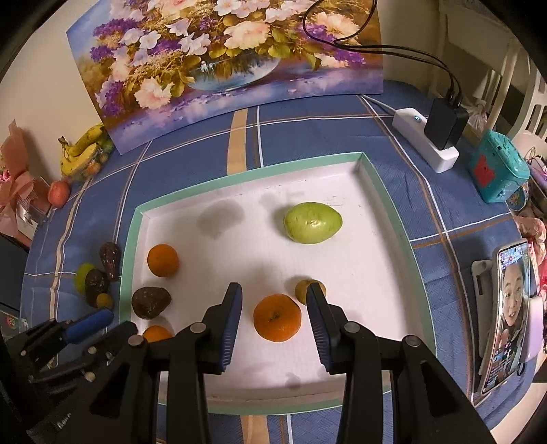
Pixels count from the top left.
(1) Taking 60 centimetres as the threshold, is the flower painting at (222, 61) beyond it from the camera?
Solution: no
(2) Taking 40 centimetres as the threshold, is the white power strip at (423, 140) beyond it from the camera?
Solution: no
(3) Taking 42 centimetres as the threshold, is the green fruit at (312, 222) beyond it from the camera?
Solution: no
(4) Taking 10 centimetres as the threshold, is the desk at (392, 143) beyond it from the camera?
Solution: yes
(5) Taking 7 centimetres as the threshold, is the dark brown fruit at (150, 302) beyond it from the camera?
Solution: yes
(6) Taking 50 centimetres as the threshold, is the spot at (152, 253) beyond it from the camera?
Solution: no
